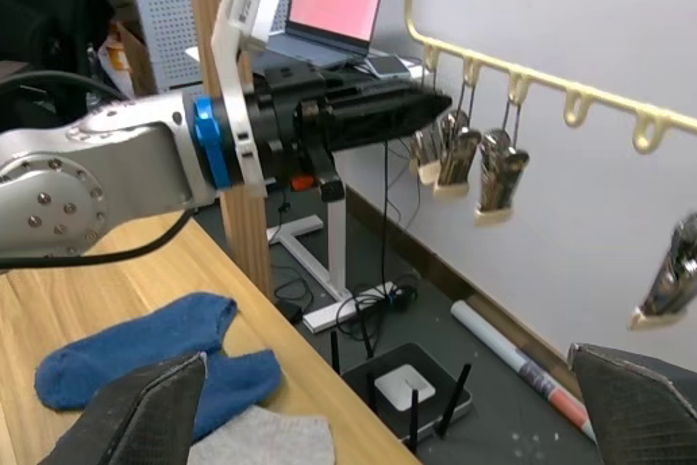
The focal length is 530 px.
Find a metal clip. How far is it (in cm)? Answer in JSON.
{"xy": [688, 271], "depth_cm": 24.1}
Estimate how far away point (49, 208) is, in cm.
25.8
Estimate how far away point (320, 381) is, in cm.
50.4
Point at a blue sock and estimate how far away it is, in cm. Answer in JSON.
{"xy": [192, 323], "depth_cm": 53.6}
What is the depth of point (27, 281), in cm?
62.7
